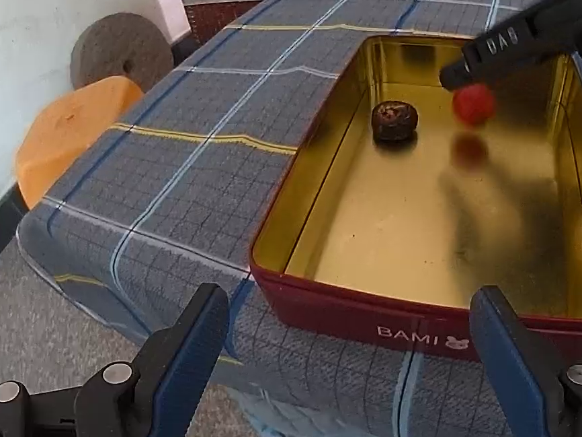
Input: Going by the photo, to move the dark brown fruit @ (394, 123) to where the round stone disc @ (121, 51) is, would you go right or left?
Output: left
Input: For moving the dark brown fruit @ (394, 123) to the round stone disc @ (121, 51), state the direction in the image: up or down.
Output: up
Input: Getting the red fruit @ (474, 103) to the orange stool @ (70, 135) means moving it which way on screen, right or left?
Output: left
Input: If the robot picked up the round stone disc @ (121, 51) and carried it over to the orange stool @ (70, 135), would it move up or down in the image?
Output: down
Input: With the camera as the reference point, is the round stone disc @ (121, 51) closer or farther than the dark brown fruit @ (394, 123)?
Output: farther
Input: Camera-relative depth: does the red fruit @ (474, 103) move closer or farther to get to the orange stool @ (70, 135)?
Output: farther
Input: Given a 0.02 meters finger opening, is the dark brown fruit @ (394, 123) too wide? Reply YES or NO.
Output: YES
